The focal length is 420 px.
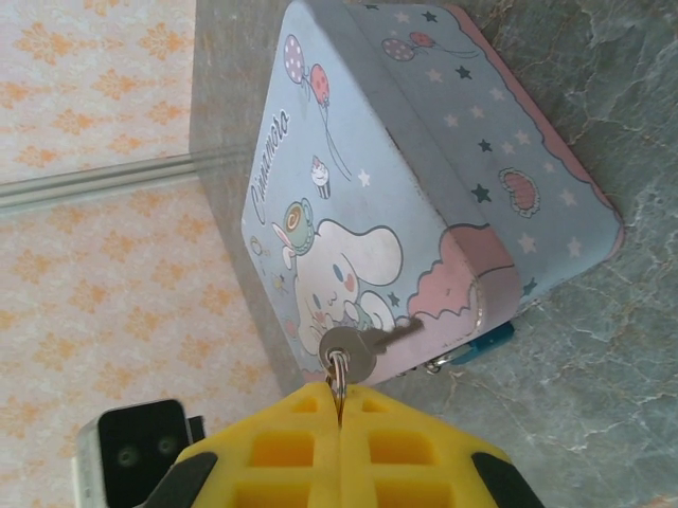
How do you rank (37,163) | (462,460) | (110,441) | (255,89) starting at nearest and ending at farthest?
(462,460) < (110,441) < (255,89) < (37,163)

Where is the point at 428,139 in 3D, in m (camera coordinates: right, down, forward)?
(0.025, -0.033, 0.123)

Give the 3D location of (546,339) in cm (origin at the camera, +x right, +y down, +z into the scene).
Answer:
(9.0, 3.9, 18.3)

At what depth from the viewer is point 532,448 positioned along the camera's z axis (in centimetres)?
20.8

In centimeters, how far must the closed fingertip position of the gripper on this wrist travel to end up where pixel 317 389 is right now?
1.2

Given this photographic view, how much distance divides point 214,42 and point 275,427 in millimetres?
476

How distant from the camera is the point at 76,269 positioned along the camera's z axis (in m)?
0.668

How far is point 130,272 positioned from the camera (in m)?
0.696

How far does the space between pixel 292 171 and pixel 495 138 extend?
84 millimetres

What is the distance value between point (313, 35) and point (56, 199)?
28.37 inches

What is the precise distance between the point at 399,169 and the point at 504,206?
33 millimetres

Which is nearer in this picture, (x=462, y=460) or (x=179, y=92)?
(x=462, y=460)

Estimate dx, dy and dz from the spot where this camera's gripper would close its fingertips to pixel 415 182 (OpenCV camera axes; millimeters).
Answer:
(20, -54, 21)

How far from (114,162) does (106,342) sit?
304 millimetres

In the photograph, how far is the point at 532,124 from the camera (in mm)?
148

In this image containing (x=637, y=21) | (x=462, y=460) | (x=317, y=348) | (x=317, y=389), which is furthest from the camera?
(x=317, y=348)

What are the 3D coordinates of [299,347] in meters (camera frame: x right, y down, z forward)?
(-0.026, 0.057, 0.243)

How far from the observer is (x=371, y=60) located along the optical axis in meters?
0.131

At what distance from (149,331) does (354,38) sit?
0.660m

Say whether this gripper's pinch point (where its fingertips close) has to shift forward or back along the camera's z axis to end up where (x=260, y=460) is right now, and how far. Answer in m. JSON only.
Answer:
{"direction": "back", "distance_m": 0.022}

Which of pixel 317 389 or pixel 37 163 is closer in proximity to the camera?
pixel 317 389

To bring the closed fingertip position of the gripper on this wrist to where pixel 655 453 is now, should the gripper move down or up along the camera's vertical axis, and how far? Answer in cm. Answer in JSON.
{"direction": "down", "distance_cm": 4.1}

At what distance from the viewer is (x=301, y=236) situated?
0.192 metres

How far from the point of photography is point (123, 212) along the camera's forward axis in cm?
72.4

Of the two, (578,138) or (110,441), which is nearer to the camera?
(578,138)

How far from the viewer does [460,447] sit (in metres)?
0.065

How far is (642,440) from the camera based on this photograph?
0.157 meters
